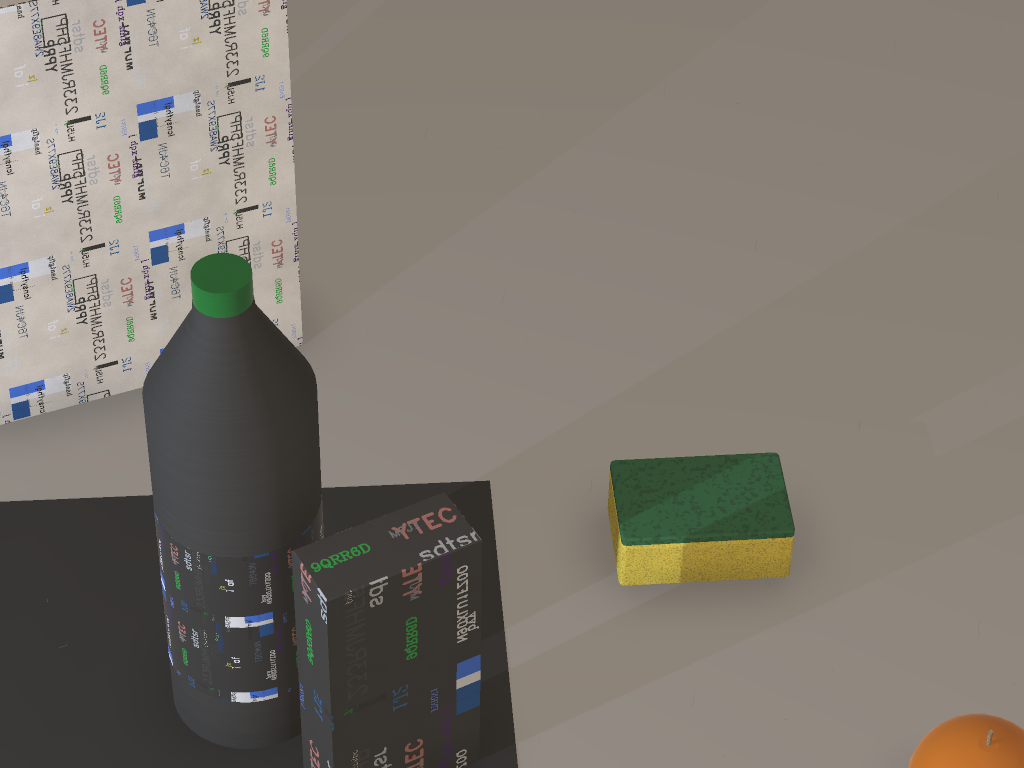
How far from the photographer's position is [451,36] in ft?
6.65

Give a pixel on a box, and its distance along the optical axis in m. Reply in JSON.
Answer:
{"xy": [391, 641], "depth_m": 1.444}

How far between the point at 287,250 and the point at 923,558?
428 mm

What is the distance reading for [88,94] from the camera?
1.59 metres

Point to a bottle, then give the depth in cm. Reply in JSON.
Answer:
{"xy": [232, 507], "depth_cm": 142.2}

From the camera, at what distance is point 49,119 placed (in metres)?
1.59

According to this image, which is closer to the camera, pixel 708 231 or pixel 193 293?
pixel 193 293

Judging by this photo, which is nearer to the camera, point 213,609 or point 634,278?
point 213,609

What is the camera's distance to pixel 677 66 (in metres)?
2.01

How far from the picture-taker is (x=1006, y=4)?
2.07 m

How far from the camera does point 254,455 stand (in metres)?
1.40

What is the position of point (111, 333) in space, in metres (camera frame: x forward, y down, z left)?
(1.720, -0.031, 0.244)

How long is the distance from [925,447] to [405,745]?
414mm

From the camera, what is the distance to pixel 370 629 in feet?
4.69

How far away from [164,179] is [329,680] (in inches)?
14.36

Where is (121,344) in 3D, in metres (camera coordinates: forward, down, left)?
(1.729, -0.024, 0.239)

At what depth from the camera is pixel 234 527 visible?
143.2 centimetres

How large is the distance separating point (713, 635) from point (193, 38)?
1.480 ft

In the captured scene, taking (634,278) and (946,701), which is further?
(634,278)
